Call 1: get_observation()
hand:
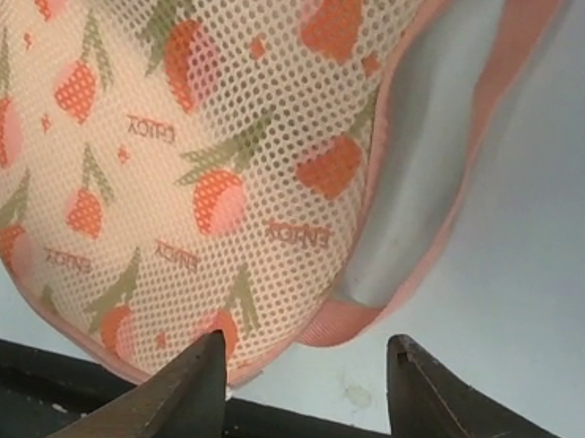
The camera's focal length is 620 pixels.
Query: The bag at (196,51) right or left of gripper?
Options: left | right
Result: left
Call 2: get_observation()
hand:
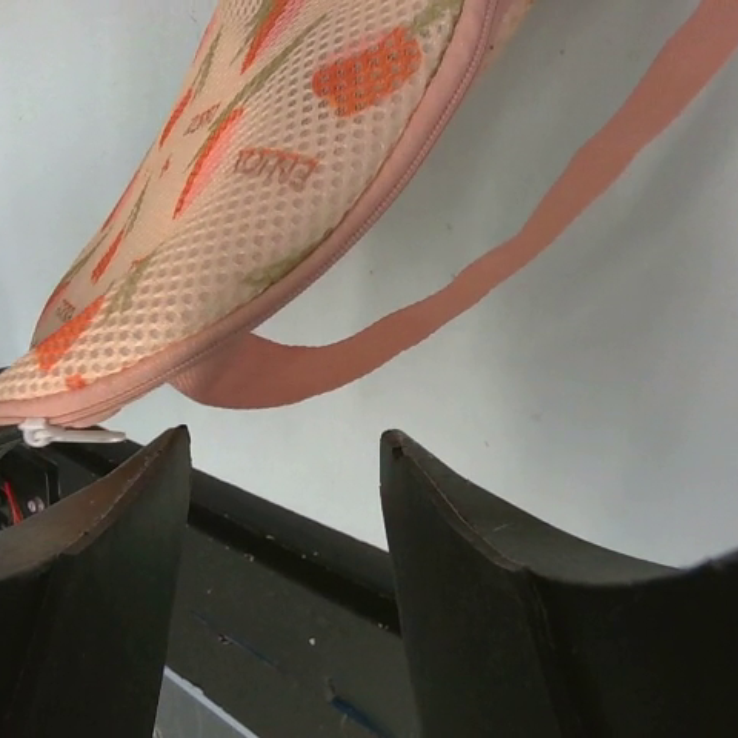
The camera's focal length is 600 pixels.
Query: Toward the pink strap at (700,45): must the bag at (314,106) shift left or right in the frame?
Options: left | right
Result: right
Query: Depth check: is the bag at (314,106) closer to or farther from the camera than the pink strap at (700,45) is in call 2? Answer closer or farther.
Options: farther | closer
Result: closer
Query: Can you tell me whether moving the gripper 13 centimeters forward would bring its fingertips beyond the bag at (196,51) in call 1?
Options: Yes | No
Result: Yes
